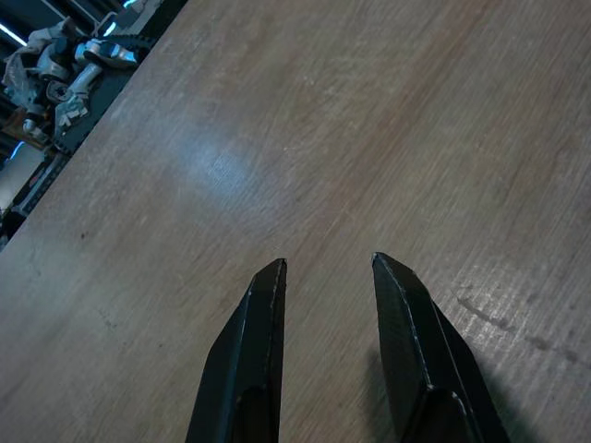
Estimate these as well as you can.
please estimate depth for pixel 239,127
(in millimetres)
295 mm or so.
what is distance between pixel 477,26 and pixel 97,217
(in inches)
Around 13.1 in, point to point.
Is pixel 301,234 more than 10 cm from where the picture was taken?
yep
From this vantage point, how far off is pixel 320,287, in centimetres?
It's 19.5 cm away.
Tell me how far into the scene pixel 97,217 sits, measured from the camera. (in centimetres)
It's about 34.5 cm away.
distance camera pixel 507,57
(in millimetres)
195 mm.
